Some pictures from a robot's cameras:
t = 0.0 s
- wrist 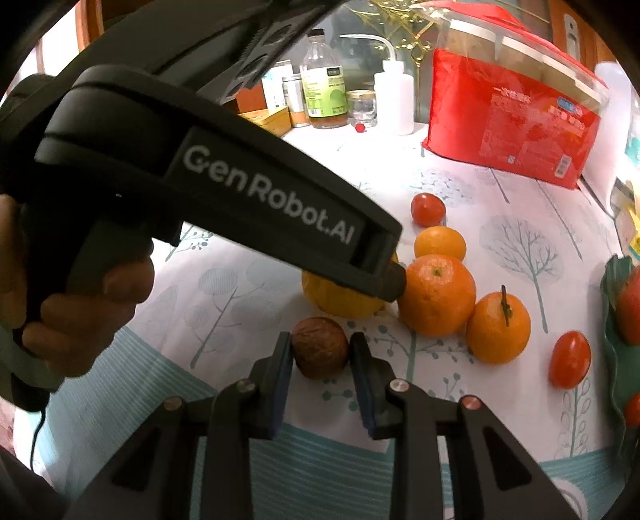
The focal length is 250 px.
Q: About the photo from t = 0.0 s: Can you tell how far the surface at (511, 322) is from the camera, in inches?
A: around 3.6 inches
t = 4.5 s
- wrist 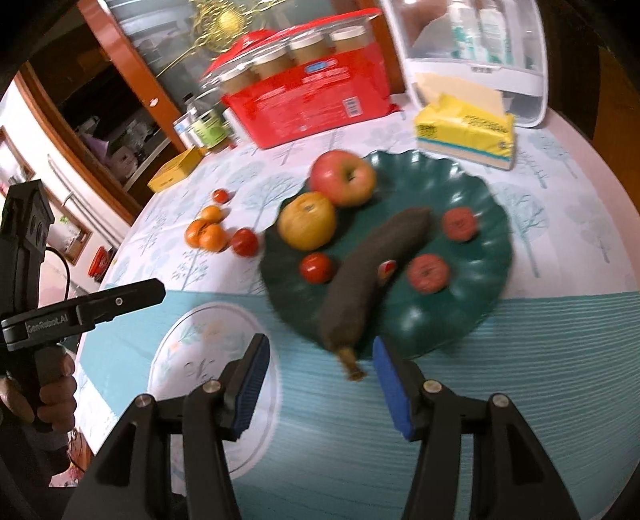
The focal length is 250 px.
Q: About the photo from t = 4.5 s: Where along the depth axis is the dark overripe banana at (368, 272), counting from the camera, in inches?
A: around 7.1 inches
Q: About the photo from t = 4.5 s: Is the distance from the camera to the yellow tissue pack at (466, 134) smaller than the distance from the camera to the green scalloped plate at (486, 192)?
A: nope
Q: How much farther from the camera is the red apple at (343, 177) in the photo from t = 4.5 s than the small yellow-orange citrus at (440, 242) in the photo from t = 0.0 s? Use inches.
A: 3.3 inches
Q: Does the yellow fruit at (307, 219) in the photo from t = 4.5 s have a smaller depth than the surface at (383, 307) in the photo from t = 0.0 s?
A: nope
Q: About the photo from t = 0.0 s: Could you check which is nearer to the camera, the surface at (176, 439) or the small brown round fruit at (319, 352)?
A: the surface at (176, 439)
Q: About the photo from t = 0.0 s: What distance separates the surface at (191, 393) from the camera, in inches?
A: around 4.8 inches
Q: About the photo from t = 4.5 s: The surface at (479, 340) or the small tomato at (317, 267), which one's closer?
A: the surface at (479, 340)
